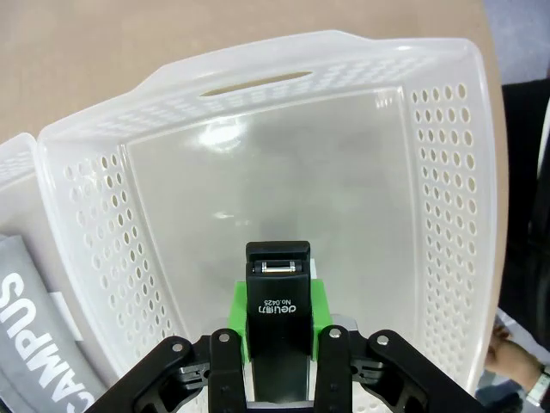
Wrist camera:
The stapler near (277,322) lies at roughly 0.120 meters from the camera.
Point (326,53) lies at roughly 0.115 meters from the camera.
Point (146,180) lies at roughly 0.195 meters from the camera.
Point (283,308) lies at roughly 0.120 meters from the camera.
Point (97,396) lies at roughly 0.224 meters from the camera.
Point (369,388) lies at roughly 0.098 meters from the camera.
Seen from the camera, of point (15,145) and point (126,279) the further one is point (126,279).
